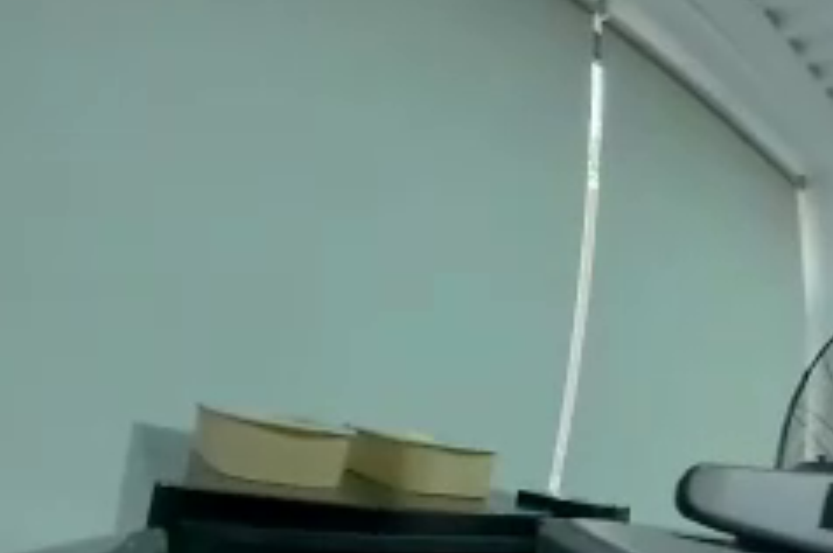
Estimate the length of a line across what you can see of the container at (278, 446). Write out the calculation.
True size: about 11.5 cm
Edge pixels: (195, 439), (344, 463)
Size in the image = sqrt((344 - 195)^2 + (463 - 439)^2) = 151 px
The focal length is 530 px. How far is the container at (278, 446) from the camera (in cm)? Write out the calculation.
Depth = focal length * true size / size in the image = 530 * 11.5 / 151 = 40.4 cm
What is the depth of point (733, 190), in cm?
195.3
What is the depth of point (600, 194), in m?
1.53
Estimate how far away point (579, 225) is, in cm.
147.1
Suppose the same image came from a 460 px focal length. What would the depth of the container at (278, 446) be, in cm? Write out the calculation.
Depth = focal length * true size / size in the image = 460 * 11.5 / 151 = 35.0 cm
